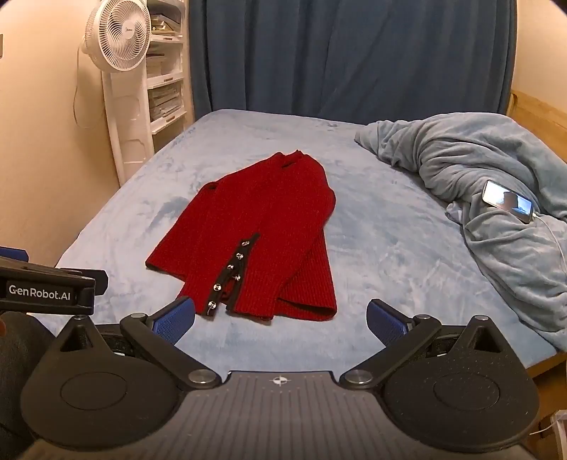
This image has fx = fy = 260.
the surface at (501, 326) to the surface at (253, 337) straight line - 0.510 m
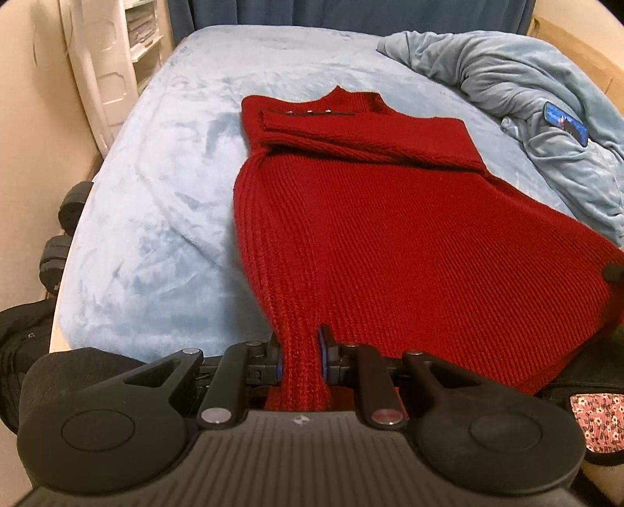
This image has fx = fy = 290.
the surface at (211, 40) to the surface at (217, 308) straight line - 1.144 m
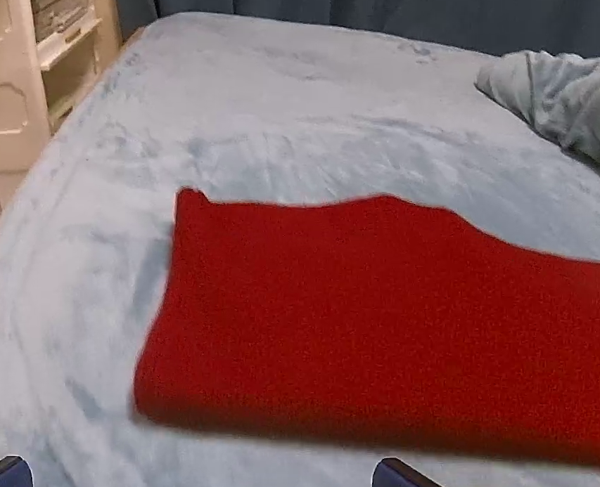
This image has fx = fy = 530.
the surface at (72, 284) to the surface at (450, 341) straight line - 0.362 m
